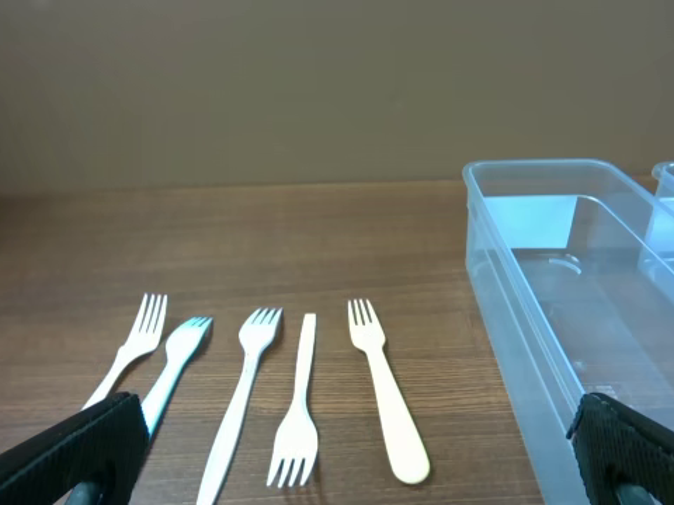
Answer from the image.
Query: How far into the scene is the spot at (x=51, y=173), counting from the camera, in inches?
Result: 25.2
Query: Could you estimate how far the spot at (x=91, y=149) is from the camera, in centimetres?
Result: 62.1
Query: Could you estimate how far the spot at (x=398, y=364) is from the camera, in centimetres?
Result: 33.4
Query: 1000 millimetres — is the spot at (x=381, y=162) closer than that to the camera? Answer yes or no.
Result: yes
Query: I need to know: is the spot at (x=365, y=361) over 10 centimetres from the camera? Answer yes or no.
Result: yes
